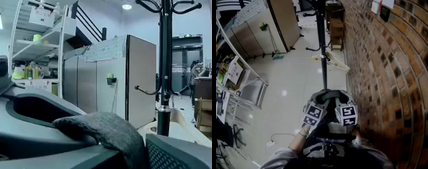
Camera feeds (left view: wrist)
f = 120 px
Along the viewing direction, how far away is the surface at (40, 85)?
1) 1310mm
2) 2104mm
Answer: 1
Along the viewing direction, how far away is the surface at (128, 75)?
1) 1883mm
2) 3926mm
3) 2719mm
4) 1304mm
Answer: 1
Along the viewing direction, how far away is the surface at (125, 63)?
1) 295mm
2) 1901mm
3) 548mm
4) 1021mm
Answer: 2
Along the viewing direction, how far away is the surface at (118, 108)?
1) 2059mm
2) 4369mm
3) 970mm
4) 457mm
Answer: 1
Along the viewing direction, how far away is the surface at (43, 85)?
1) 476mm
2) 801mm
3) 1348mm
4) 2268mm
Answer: 3
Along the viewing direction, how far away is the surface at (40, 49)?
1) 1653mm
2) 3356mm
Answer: 1
